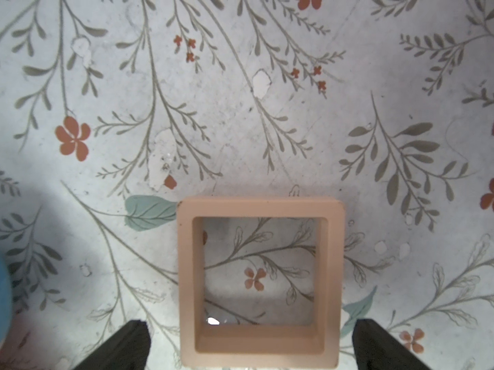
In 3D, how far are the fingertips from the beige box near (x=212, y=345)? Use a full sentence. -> The distance from the fingertips to the beige box near (x=212, y=345) is 26 millimeters.
